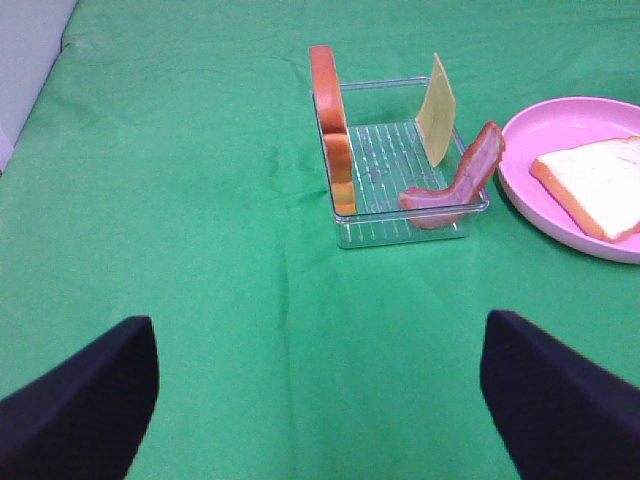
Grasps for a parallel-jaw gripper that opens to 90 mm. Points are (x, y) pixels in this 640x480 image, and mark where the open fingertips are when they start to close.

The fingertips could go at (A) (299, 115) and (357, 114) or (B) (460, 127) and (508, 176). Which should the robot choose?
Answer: A

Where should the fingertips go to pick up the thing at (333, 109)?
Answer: [[303, 123], [354, 115]]

